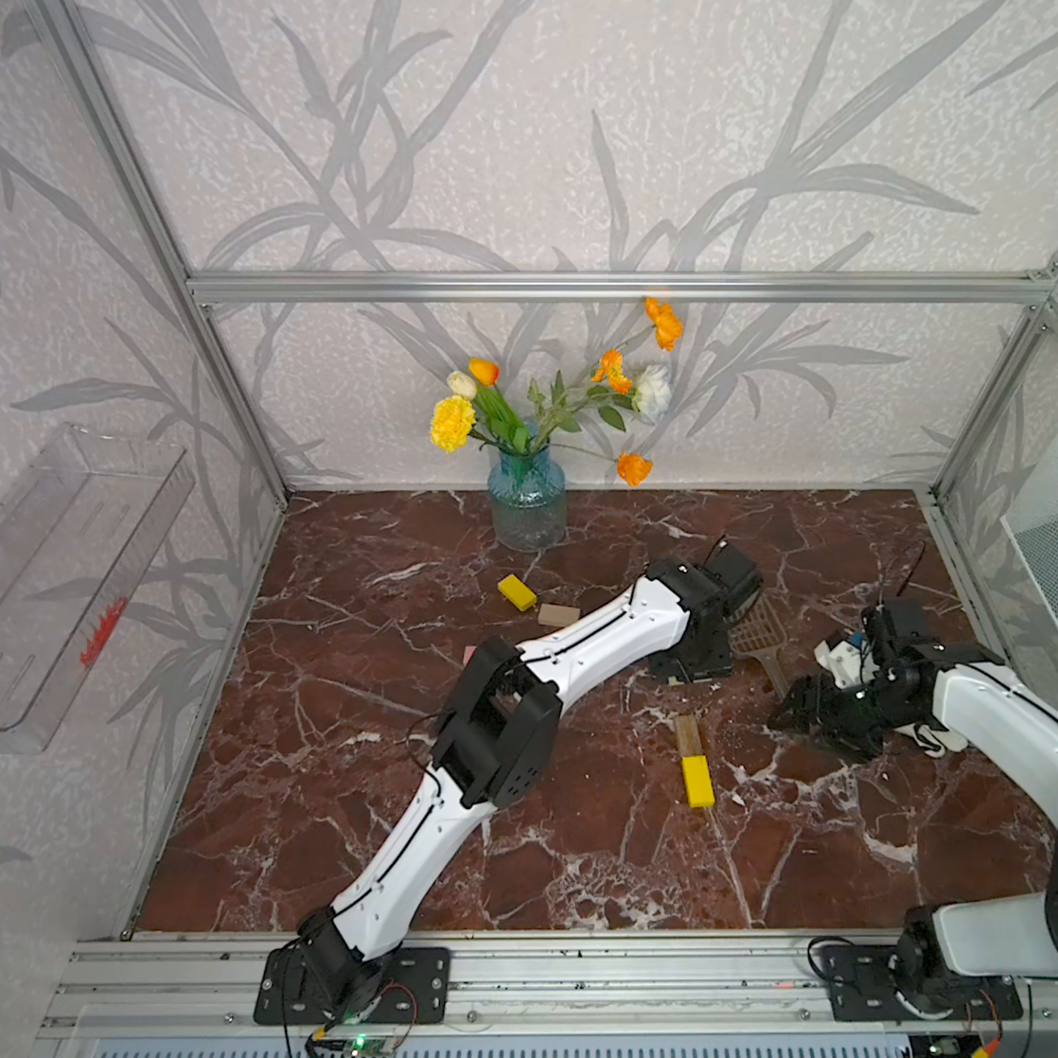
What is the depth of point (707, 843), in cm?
85.5
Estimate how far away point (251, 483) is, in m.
1.189
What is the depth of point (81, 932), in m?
0.794
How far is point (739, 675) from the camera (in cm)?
100.2
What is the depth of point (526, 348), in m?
1.067
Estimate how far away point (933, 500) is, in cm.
125.6
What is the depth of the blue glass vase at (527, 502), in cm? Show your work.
Physical size ≈ 12.3 cm
Edges: (487, 502), (567, 502)
Size in the image = 567 − 487 = 80 px
Focal length ≈ 700 px
Depth = focal length × physical size / size in the image = 700 × 12.3 / 80 = 107.6 cm
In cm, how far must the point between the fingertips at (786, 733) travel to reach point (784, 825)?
11.4
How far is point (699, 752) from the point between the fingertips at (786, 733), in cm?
11.6
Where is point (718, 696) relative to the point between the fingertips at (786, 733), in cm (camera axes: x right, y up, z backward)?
-6.3, 2.4, -11.2
